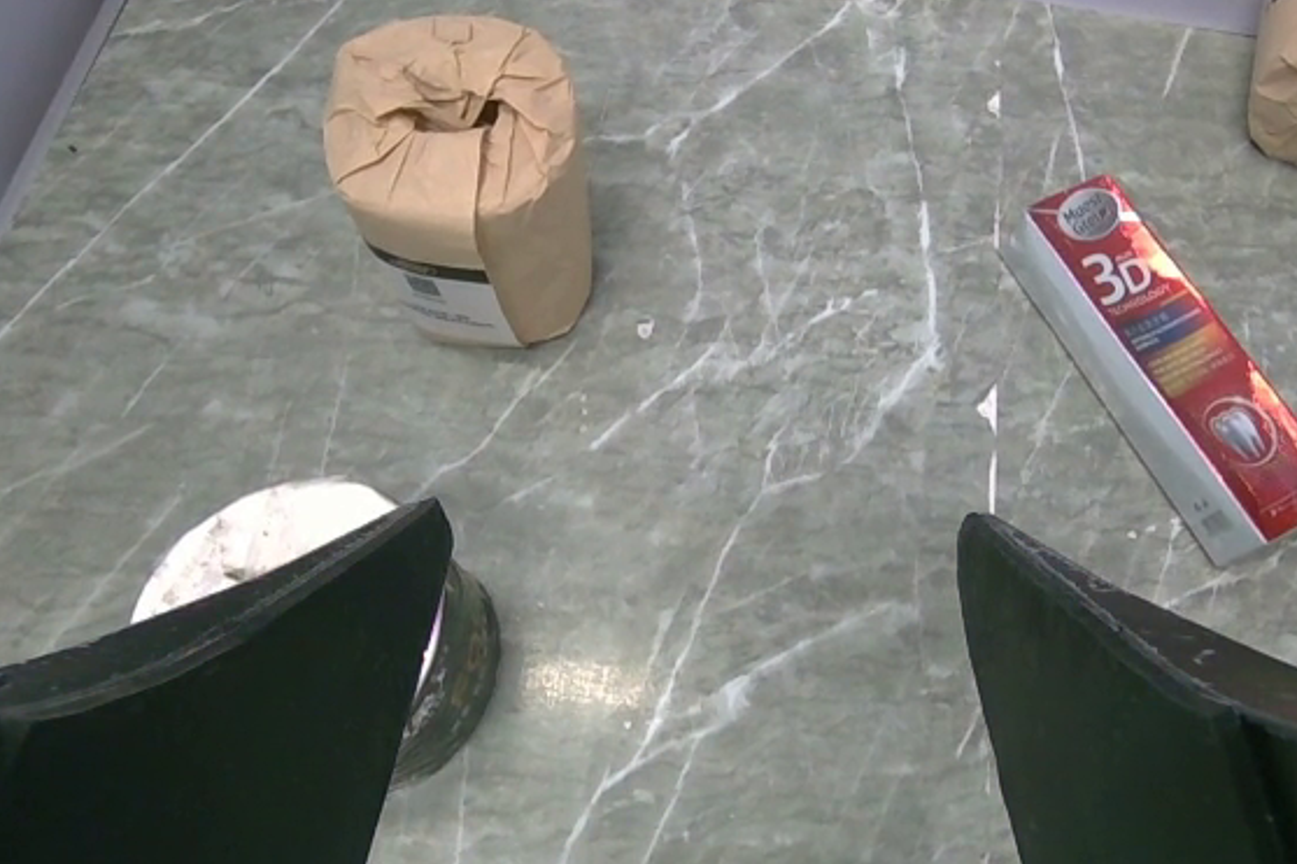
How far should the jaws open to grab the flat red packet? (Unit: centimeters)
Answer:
6.7 centimeters
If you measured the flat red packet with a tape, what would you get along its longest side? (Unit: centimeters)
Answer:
19.4 centimeters
